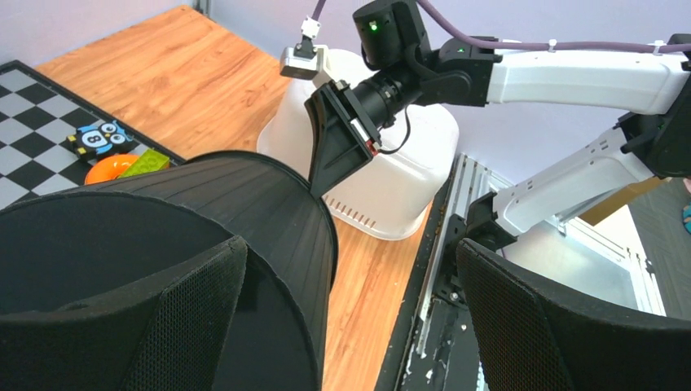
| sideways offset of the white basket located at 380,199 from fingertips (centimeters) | 4.2 right |
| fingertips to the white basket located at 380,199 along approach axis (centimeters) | 29.4 |
